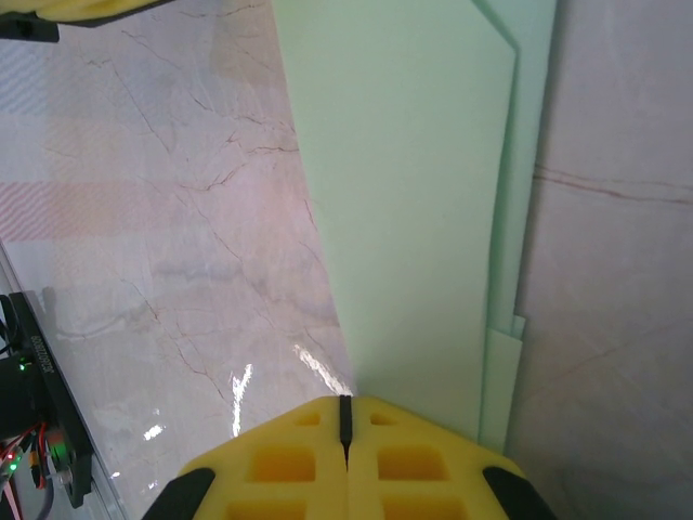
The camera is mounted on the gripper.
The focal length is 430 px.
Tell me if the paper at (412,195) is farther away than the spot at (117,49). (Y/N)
N.
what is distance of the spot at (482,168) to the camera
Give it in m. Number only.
0.066
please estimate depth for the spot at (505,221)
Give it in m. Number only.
0.065
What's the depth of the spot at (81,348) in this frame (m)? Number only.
0.266
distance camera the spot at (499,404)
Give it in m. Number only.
0.070
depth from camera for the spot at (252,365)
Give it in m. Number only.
0.125
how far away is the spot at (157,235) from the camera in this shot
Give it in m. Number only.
0.159
